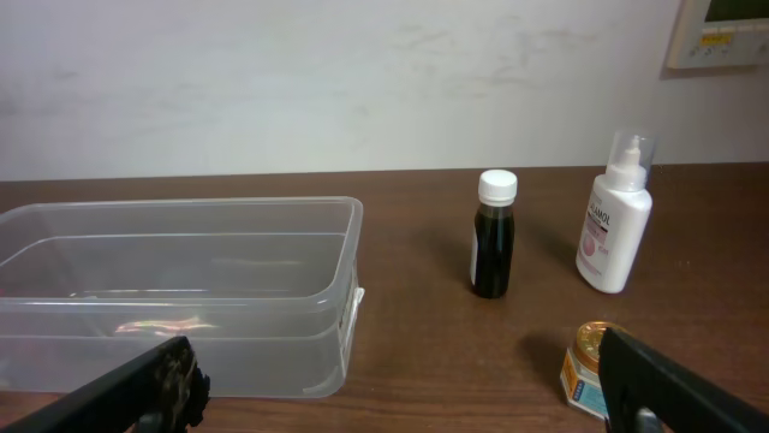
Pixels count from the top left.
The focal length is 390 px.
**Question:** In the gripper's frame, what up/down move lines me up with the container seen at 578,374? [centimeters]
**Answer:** It's 12.2 cm down in the gripper's frame.

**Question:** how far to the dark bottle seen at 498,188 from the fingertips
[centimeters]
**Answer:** 23.9 cm, roughly.

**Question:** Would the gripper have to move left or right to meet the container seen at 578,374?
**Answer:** That's right.

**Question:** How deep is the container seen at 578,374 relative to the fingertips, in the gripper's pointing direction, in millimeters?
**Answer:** Around 110 mm forward.

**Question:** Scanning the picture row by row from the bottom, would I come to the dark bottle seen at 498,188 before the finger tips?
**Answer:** No.

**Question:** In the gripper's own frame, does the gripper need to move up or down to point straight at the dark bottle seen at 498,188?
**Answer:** It's down in the gripper's frame.

